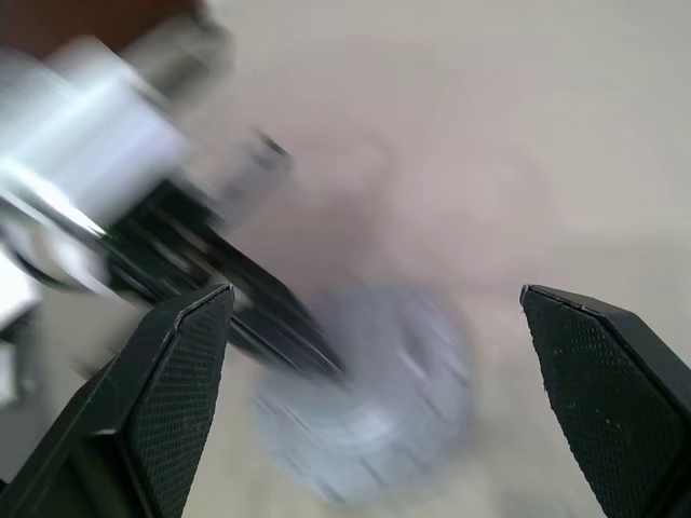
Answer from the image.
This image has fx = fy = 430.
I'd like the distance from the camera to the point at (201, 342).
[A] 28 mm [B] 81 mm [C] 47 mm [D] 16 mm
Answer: B
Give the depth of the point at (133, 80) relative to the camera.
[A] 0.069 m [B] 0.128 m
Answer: B
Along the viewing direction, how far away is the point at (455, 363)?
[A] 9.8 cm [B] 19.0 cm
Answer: B
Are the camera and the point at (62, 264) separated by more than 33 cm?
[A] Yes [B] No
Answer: B
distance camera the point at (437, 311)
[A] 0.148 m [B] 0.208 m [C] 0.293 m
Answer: B
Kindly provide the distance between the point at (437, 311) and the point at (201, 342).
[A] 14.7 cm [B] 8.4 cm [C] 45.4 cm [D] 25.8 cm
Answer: A
